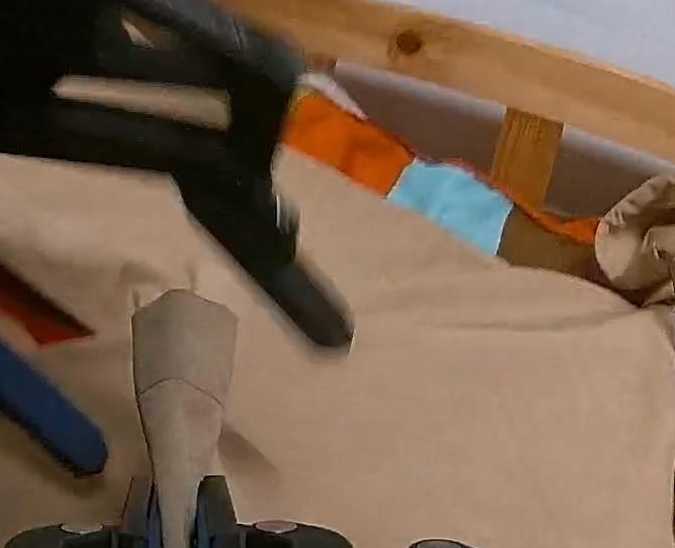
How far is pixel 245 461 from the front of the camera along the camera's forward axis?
26.7cm

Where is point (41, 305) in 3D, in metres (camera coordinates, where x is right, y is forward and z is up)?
(-0.132, 0.317, -0.013)

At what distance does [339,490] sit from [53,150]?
17.3cm

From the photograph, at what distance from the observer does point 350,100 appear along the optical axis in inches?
23.13

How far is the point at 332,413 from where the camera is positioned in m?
0.308

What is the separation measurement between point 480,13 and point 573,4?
0.082 meters

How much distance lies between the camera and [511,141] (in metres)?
0.562

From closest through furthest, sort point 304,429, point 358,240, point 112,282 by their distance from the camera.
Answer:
point 304,429 < point 112,282 < point 358,240

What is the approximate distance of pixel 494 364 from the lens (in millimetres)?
342

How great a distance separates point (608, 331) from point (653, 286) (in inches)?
3.16

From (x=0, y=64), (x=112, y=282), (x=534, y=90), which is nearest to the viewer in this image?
(x=0, y=64)

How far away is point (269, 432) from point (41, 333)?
0.112 m

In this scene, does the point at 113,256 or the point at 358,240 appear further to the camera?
the point at 358,240

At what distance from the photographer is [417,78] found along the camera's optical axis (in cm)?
56.9

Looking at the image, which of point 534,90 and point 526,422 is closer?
point 526,422

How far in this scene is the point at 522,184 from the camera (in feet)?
1.858

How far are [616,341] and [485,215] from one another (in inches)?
6.83

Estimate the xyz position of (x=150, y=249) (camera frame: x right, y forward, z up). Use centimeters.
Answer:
(-9.0, 35.6, 1.2)

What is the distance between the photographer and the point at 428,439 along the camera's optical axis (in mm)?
306

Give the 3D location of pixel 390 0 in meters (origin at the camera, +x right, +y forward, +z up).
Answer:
(0.054, 0.628, 0.239)

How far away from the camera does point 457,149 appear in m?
0.577

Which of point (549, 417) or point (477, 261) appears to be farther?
point (477, 261)

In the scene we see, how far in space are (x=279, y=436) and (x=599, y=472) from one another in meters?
0.133
